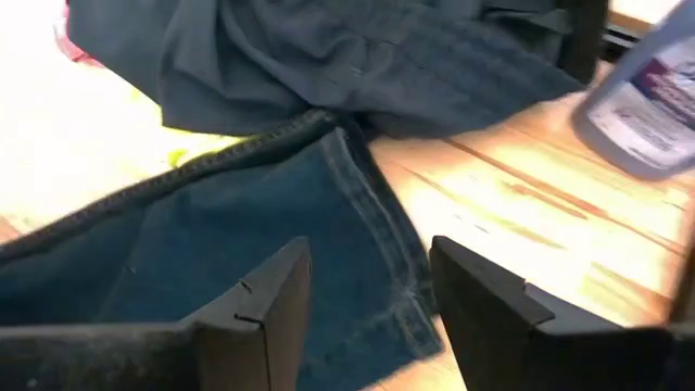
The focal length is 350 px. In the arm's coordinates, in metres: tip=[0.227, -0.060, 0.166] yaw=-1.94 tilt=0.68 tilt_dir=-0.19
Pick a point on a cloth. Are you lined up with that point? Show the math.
Cloth: at (240, 61)
Spot straight below the gripper: (391, 286)
Gap right in the image ≈ -0.104 m
Gap up in the image ≈ 0.160 m
Image right, in the arm's axes = (cos(yaw), sin(yaw)) = (cos(-1.94), sin(-1.94)) = (-0.361, -0.933)
Image up, in the arm's axes = (-sin(yaw), cos(yaw)) = (0.933, -0.361)
Move = gap right × image right + gap up × image up = -0.104 × (-0.361, -0.933) + 0.160 × (0.933, -0.361) = (0.187, 0.039) m
New position = tip + move = (0.227, -0.060) + (0.187, 0.039) = (0.414, -0.021) m
Distance to move = √(0.187² + 0.039²) = 0.191 m
Lined up (within 0.02 m)? 0.191 ≥ 0.02, so no
